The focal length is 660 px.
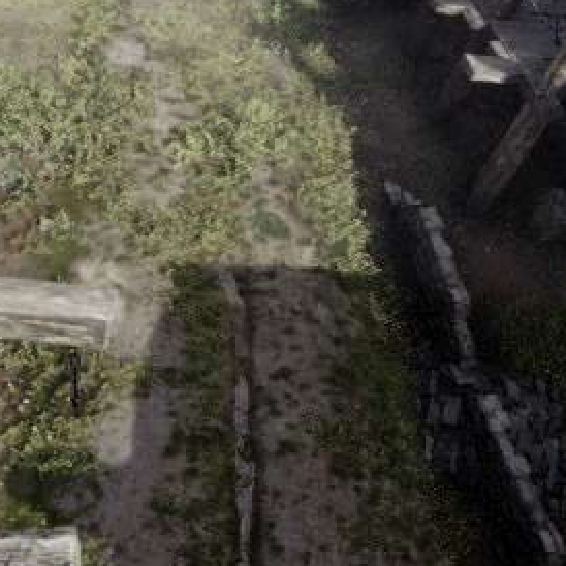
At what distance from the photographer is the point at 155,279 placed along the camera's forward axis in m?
8.82

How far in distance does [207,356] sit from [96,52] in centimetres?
684

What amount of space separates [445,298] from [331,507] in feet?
10.5

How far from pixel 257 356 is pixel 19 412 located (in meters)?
2.91

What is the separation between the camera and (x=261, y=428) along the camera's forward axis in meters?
7.88

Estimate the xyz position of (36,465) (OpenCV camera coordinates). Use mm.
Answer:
(-2634, 1897, 6938)

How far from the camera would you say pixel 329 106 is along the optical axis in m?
12.4

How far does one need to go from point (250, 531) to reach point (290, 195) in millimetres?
5199

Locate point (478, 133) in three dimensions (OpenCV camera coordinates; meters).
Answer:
(3.57, -2.86, 12.57)

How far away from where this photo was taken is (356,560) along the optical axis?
23.6 ft

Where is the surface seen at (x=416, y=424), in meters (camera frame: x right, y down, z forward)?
(1.56, 1.68, 8.49)

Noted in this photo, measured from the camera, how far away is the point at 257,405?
8.05m

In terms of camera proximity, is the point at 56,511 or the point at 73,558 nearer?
the point at 73,558

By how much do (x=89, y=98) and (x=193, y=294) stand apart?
4531 millimetres

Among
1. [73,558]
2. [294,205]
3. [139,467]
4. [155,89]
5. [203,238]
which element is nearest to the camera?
[73,558]

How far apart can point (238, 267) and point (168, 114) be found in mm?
3470

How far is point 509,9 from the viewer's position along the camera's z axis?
10.9 meters

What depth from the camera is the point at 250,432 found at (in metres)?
7.76

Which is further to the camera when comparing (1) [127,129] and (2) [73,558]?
(1) [127,129]

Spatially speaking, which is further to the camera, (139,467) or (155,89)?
(155,89)

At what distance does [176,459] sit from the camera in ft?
24.2

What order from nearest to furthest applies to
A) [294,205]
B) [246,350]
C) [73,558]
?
[73,558], [246,350], [294,205]

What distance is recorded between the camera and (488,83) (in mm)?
14081
